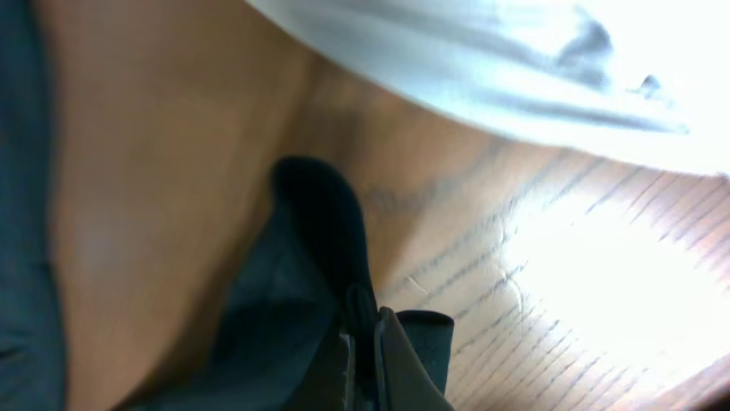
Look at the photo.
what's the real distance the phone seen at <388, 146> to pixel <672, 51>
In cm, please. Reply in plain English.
This image doesn't seem to have a phone in it.
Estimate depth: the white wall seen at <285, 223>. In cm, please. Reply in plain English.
I don't see the white wall anywhere in the frame.
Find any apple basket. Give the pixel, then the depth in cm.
I don't see the apple basket anywhere in the frame.
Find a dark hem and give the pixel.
<314, 217>
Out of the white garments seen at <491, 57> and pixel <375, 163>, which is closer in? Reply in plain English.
Between the white garments seen at <491, 57> and pixel <375, 163>, the one more in the foreground is the white garments seen at <491, 57>.
